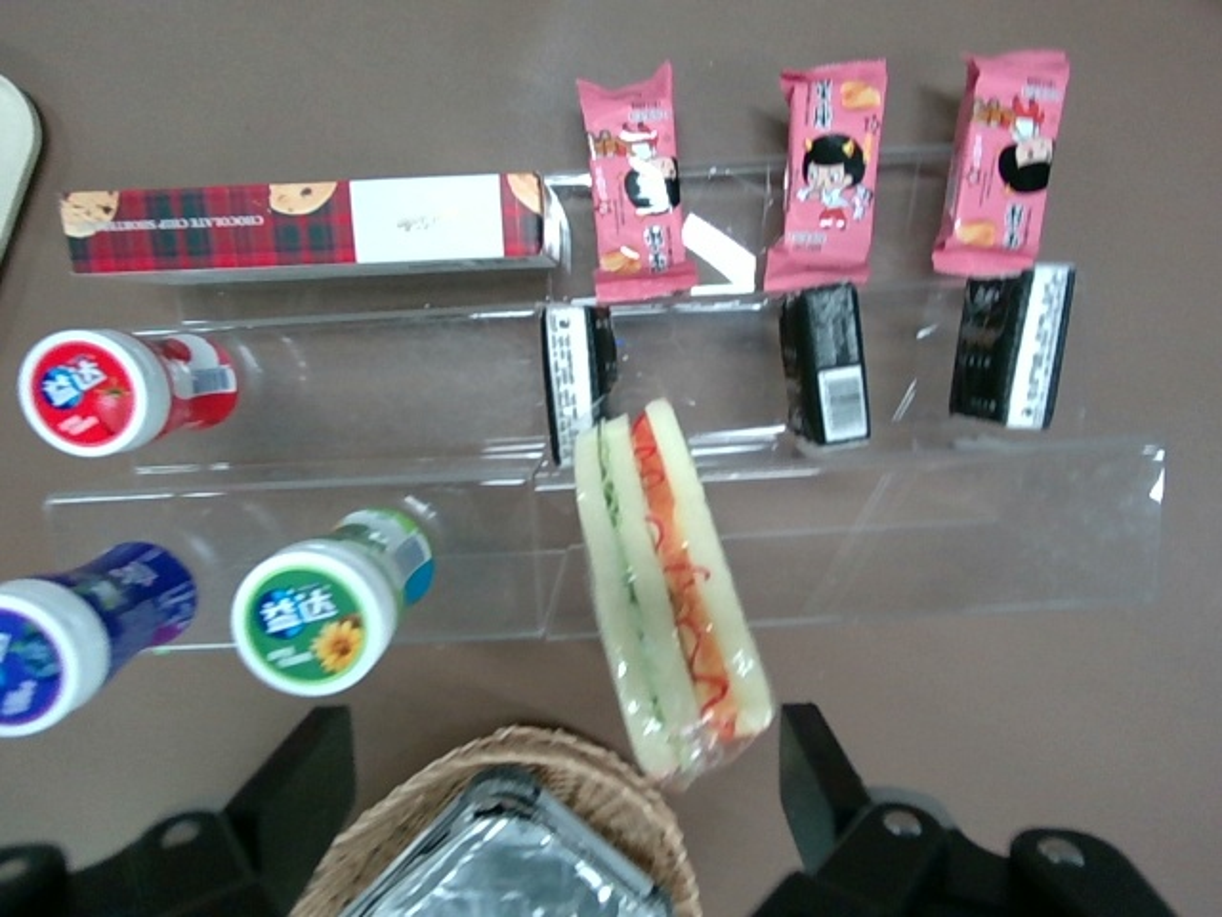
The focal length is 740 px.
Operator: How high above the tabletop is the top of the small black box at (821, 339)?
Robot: 5.7 inches
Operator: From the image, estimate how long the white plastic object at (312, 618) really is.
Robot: 3.5 inches
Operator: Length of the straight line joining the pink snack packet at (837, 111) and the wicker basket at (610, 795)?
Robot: 17.4 inches
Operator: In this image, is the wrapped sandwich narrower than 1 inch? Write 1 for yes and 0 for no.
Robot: 0
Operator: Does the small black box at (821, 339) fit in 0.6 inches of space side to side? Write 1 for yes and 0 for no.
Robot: 0
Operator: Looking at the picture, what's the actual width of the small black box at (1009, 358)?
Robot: 1.9 inches
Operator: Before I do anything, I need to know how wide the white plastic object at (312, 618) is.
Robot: 2.0 inches
